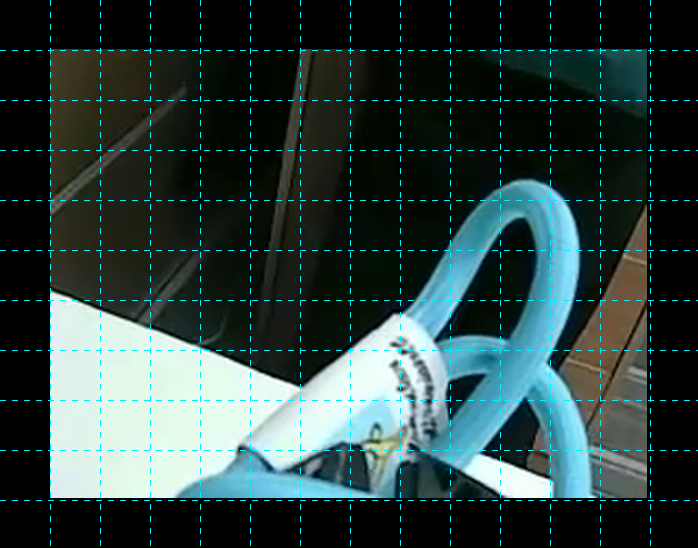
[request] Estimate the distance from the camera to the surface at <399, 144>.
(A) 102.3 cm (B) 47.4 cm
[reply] A
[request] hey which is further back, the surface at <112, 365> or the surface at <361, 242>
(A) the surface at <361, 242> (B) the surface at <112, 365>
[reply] A
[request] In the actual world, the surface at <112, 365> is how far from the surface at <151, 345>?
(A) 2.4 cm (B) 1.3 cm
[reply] A
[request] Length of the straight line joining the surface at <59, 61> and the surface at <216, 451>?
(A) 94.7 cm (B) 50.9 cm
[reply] A
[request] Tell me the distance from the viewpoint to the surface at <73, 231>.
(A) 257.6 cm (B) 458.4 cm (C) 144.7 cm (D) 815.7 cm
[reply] C
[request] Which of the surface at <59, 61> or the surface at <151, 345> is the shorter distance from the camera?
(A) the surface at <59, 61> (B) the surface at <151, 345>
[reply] B
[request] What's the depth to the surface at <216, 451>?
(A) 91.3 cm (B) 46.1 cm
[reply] B
